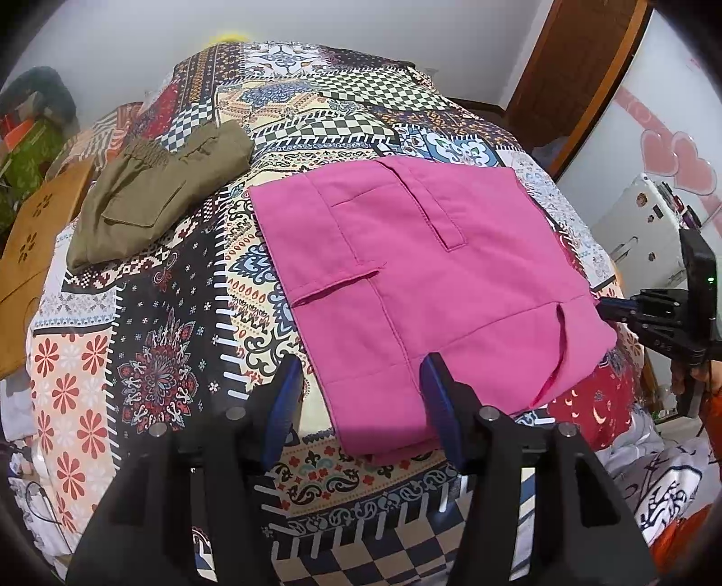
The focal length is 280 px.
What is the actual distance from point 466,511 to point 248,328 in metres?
0.146

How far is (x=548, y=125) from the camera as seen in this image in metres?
1.422

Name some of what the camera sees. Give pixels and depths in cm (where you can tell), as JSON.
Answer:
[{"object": "patterned bedspread", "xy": [172, 343], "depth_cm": 15.7}, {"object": "door", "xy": [578, 68]}, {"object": "white appliance", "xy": [641, 226]}, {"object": "wooden board", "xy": [36, 253]}]

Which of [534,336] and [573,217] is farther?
[573,217]

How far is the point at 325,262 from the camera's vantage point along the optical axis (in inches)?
5.80

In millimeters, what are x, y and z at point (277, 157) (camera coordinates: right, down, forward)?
(-85, -133, 246)

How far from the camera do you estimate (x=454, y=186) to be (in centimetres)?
18.6

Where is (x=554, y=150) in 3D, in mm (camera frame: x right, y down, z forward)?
(1214, -888, 1272)

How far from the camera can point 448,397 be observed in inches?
3.30

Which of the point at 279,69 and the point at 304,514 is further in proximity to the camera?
the point at 279,69

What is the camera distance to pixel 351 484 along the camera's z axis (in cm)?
9.9

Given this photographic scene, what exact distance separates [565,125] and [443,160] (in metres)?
1.901

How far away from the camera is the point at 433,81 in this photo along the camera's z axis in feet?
4.889

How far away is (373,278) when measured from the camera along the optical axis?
14.3cm

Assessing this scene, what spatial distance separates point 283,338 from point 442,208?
127 mm

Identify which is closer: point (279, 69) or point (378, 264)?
point (378, 264)

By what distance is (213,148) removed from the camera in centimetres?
25.9

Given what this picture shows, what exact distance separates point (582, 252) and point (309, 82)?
545 millimetres
